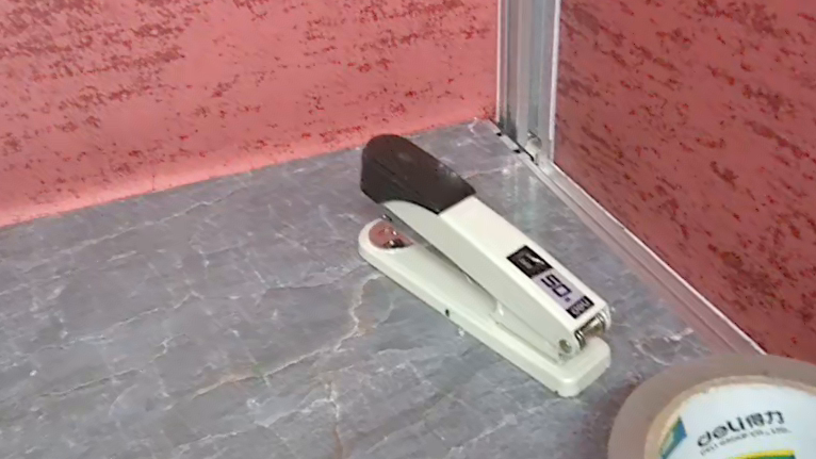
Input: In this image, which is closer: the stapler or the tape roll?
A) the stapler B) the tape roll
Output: B
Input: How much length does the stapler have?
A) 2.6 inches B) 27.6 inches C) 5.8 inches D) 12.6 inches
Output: C
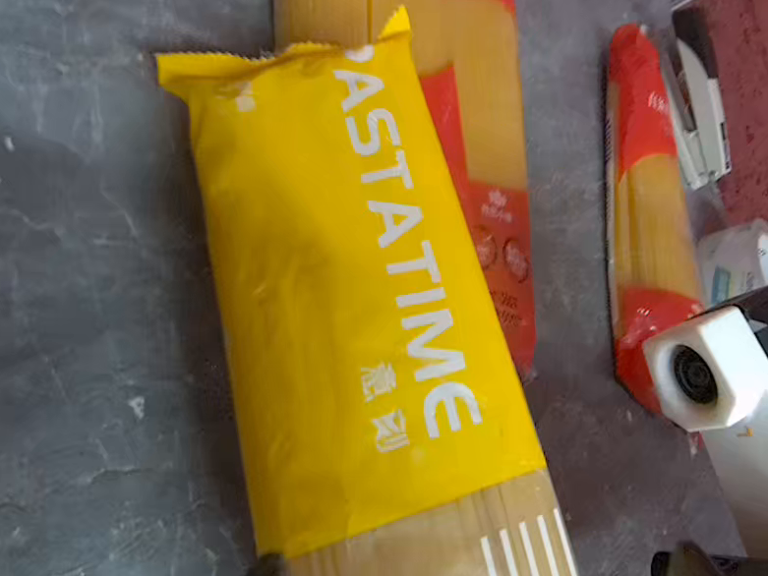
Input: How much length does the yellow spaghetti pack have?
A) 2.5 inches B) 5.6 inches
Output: B
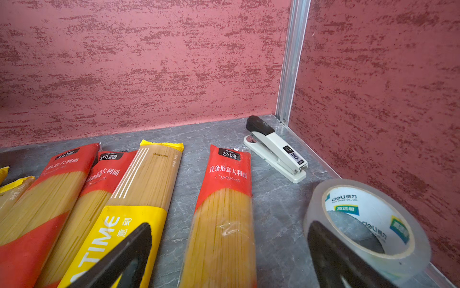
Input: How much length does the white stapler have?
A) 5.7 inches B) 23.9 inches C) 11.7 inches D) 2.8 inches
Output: A
